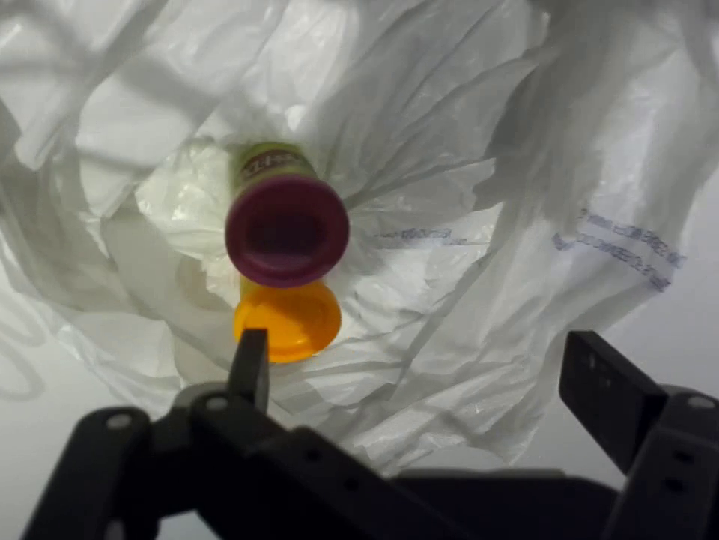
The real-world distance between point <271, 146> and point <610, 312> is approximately 19.1 cm.
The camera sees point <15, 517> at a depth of 39.3 cm.
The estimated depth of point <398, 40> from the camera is 23.2 cm.
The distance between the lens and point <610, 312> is 29.4 cm.
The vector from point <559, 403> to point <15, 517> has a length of 43.0 cm.
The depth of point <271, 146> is 24.0 cm.
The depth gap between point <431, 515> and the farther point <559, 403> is 37.9 cm.
